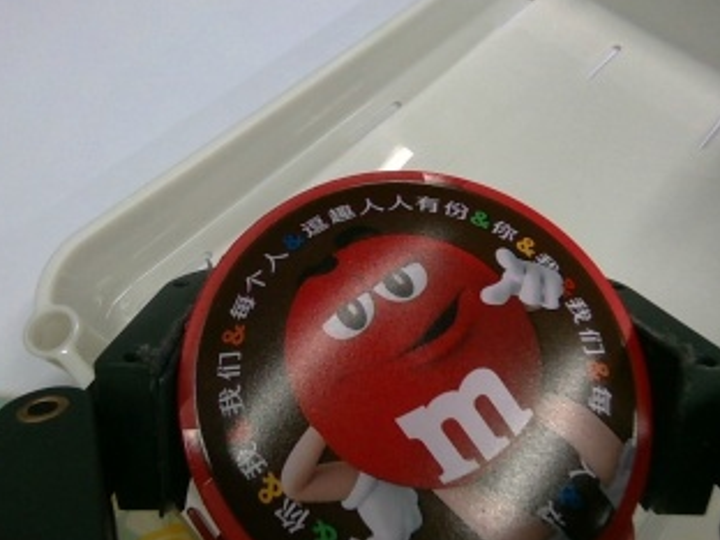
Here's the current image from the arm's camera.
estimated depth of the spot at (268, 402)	0.069 m
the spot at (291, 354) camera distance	0.071 m
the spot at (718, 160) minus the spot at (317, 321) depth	0.167 m
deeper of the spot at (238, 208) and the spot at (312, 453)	The spot at (238, 208)
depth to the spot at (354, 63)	0.208 m
